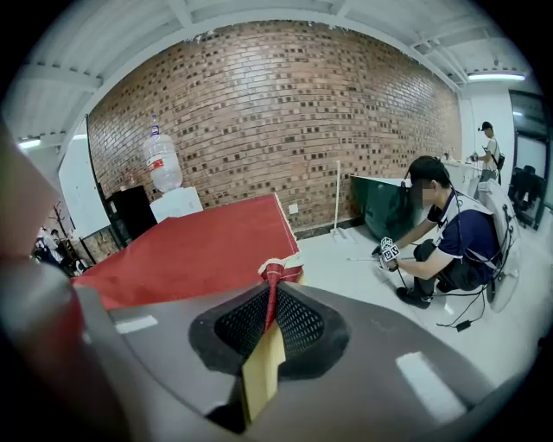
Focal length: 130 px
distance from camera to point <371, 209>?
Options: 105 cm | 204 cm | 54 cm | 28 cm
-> 105 cm
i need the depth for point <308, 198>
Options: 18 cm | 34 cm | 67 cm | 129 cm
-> 129 cm
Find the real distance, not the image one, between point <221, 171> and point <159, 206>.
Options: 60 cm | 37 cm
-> 60 cm
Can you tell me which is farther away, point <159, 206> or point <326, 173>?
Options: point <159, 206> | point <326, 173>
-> point <326, 173>
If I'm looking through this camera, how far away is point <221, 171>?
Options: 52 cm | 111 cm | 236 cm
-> 111 cm
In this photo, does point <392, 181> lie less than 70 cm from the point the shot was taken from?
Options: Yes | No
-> No
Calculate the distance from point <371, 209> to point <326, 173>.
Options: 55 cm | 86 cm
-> 55 cm
